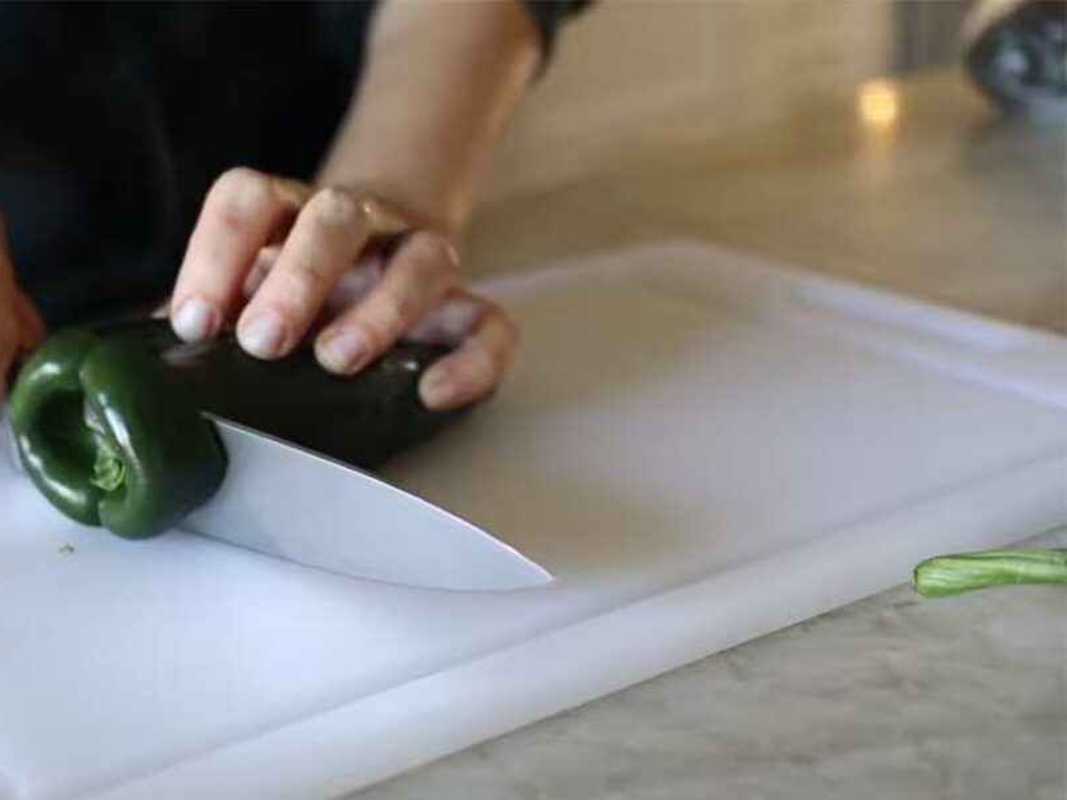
(1) What gripper opening do I need for the dark green poblano pepper near (112, 435) in inches? Format: JSON
Solution: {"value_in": 2.9}
(2) What is the distance between the camera and the chef's knife near (344, 521) in inches? Format: JSON
Solution: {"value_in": 36.7}
(3) How far would I have to move to get from the dark green poblano pepper near (112, 435) to the chef's knife near (344, 521) in a straight line in inches? Format: JSON
Solution: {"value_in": 3.5}
